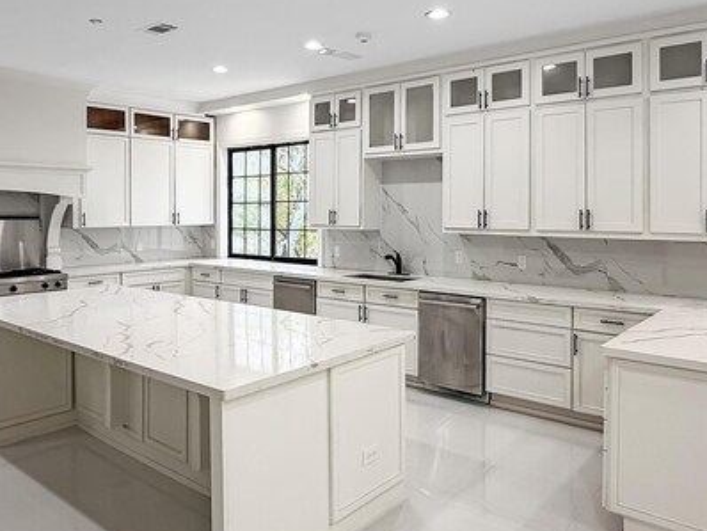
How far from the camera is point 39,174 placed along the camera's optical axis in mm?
5450

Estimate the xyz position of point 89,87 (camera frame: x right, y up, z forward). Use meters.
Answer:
(-2.48, 1.67, 5.72)

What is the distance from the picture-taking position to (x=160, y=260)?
22.8ft

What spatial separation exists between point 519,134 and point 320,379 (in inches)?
107

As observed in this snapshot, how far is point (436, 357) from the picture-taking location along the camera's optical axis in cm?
464

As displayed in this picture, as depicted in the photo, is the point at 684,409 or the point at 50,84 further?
the point at 50,84

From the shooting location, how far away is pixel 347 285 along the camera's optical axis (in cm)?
516

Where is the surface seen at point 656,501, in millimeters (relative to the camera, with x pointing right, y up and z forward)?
(1248, -970, 2554)

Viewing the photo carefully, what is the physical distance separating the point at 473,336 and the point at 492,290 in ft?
1.18

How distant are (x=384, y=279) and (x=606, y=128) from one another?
2.09 m

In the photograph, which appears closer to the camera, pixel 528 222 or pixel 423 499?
pixel 423 499

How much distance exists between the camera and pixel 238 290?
20.2ft

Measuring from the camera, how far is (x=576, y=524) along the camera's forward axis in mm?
2814

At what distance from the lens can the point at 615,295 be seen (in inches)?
161

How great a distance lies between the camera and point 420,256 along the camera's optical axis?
5405mm

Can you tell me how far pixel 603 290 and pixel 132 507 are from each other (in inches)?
130

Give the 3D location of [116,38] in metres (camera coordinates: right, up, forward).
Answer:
(-1.65, 1.59, 4.23)

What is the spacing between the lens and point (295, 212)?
6545 millimetres

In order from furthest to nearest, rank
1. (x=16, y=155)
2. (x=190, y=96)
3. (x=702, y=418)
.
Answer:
(x=190, y=96)
(x=16, y=155)
(x=702, y=418)

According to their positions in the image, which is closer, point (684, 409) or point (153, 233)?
point (684, 409)

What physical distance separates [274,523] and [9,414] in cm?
226

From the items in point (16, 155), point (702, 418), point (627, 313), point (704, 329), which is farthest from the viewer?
point (16, 155)

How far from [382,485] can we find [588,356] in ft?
5.78
